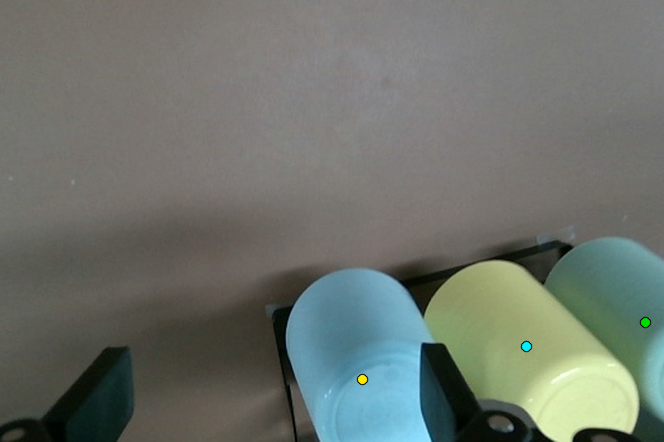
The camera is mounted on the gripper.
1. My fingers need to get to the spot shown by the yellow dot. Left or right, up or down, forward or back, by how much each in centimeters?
3.2 cm right, 2.4 cm down, 2.8 cm forward
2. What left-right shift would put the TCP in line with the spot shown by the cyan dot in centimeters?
10.3 cm right
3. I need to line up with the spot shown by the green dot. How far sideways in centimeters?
17.1 cm right
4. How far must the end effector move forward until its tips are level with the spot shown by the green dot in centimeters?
6.6 cm
